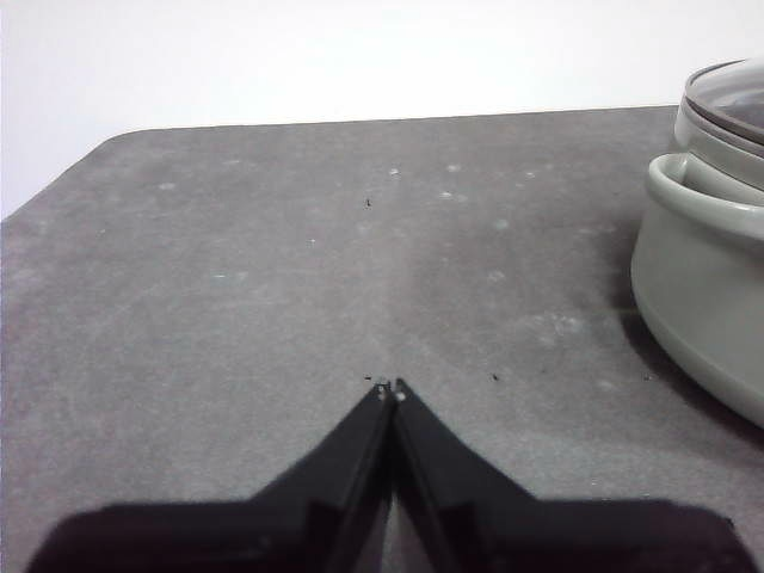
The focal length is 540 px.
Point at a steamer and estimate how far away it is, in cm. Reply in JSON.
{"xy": [704, 288], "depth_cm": 24.8}
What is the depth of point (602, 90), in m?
0.748
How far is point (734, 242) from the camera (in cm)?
22.3
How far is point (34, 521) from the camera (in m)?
0.242
